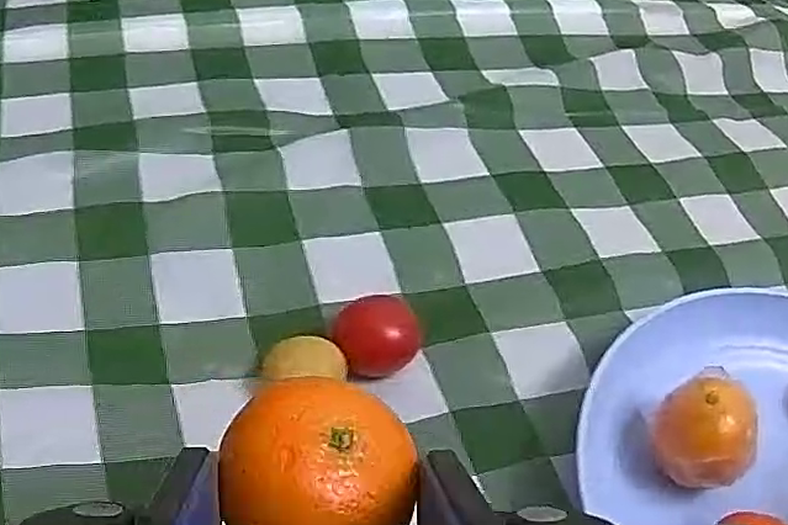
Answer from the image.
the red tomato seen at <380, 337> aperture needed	2.9 centimeters
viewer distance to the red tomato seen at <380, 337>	32.5 centimeters
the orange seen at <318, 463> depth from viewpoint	14.5 centimeters
